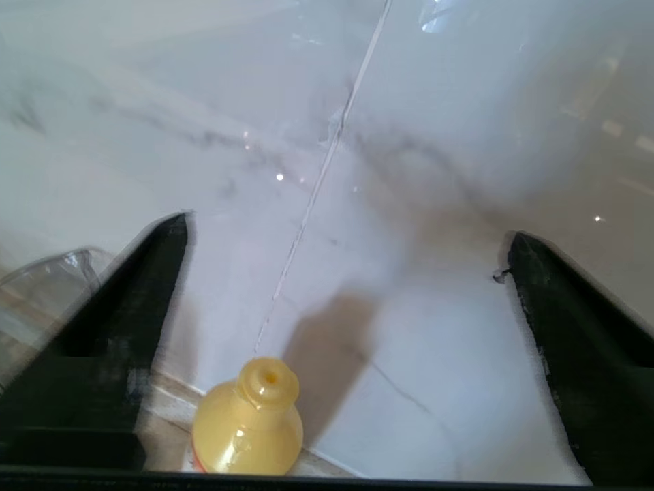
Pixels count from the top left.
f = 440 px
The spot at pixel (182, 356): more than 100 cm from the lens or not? No
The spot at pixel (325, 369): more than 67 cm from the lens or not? No
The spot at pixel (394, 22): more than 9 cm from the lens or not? Yes
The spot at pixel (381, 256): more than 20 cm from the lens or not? Yes
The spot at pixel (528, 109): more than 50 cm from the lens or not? No
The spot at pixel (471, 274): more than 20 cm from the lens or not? Yes
